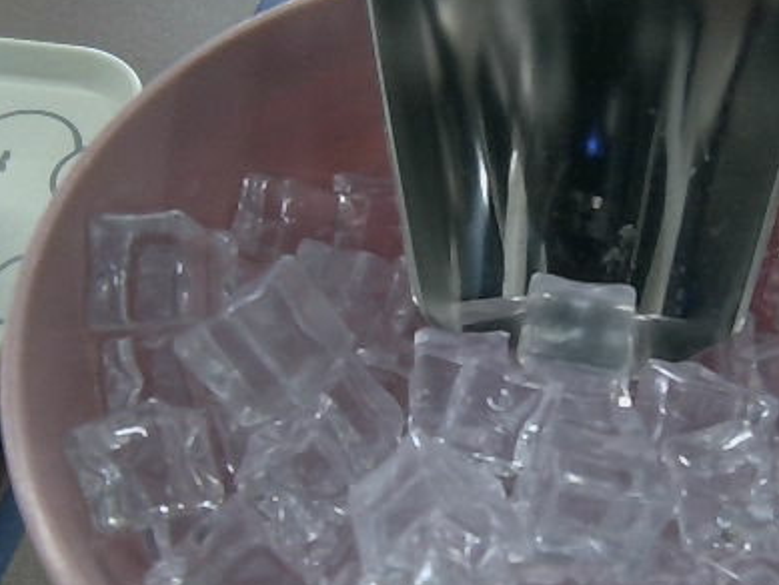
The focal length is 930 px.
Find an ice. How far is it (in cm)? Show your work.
Pixel: (163, 271)
Edge pixels: (91, 270), (235, 270)
Apparent size = 235 - 91 = 144 px
Actual size ≈ 2.9 cm
Distance = focal length × actual size / apparent size = 930 × 2.9 / 144 = 18.7 cm
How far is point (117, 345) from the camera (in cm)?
17.8
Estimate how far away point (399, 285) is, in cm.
20.6
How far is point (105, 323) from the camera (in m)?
0.177
